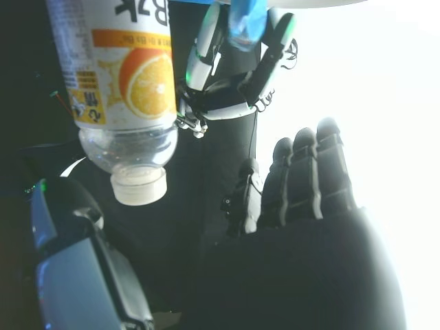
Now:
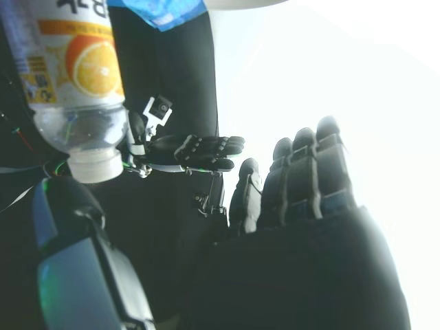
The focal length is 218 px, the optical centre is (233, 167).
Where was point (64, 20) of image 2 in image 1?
[121, 31]
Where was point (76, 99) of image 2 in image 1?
[127, 121]
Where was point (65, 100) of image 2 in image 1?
[115, 121]
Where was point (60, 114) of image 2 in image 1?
[107, 135]
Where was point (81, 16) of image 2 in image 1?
[141, 26]
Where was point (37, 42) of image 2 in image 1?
[89, 56]
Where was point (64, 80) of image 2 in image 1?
[116, 100]
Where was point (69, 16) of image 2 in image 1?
[127, 26]
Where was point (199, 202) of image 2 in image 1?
[227, 205]
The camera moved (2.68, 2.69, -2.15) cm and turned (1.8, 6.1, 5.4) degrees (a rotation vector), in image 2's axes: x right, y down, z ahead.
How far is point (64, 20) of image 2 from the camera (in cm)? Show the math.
Same point in image 1: (121, 31)
Lens distortion: too large to triangulate
Estimated depth ≈ 11.4 cm
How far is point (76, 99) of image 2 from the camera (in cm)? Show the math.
Same point in image 1: (127, 121)
Lens distortion: too large to triangulate
Estimated depth ≈ 13.1 cm
